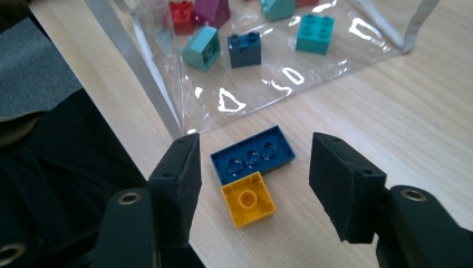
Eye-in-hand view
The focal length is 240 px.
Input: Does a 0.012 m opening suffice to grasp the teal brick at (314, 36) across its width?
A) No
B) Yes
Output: A
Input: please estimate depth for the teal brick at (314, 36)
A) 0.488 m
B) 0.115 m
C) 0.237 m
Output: C
